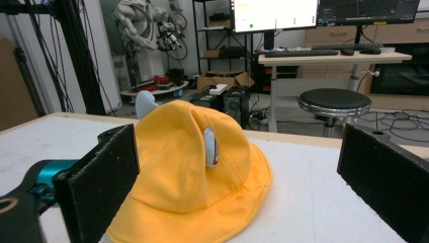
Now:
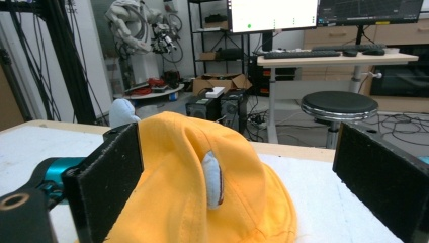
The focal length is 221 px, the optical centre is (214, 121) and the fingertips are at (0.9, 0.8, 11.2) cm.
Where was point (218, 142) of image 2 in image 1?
[214, 121]
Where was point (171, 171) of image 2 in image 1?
[181, 141]
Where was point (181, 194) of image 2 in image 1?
[188, 155]
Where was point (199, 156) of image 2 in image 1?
[200, 129]
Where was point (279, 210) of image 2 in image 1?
[261, 175]
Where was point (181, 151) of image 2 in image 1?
[188, 126]
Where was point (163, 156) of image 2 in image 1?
[175, 131]
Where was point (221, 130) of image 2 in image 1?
[218, 114]
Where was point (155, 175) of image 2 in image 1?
[169, 144]
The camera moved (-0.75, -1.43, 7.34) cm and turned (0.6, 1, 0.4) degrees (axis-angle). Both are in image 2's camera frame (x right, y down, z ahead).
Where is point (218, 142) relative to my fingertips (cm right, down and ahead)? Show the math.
Match in image 1: (214, 121)
Lens distortion: small
Without the rotation = (214, 121) rotated by (-0.6, -1, -0.4) degrees = (210, 123)
Parallax in y = 123 − 142 = -19 px
Pixels from centre = 123 − 121 = 2 px
Depth = (focal length × move down − pixels from centre × move ahead) / parallax = (221 × (-1.43) − 2 × 7.34) / (-19) = (-316.03 − 14.68) / (-19) = -330.71 / (-19) = 17.4 cm
Right of the camera = (x − centre x) × depth / focal length = (218 − 214) × 17.4 / 221 = 0.3 cm
Down from the camera = (y − centre y) × depth / focal length = (142 − 121) × 17.4 / 221 = 1.7 cm
From the fingertips = (right, down, depth) − fingertips = (0.3, 1.7, 17.4) − (0.9, 0.8, 11.2) = (-0.6, 0.9, 6.2) cm
Between the fingers? no
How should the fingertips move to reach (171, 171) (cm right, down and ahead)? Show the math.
Match in image 1: (181, 141)
Lens distortion: small
Without the rotation = (181, 141) rotated by (-0.6, -1, -0.4) degrees = (177, 144)
Parallax in y = 144 − 171 = -27 px
Pixels from centre = 144 − 121 = 23 px
Depth = (focal length × move down − pixels from centre × move ahead) / parallax = (221 × (-1.43) − 23 × 7.34) / (-27) = (-316.03 − 168.82) / (-27) = -484.85 / (-27) = 18.0 cm
Right of the camera = (x − centre x) × depth / focal length = (171 − 214) × 18.0 / 221 = -3.5 cm
Down from the camera = (y − centre y) × depth / focal length = (171 − 121) × 18.0 / 221 = 4.1 cm
From the fingertips = (right, down, depth) − fingertips = (-3.5, 4.1, 18.0) − (0.9, 0.8, 11.2) = (-4.4, 3.3, 6.8) cm
Between the fingers? no
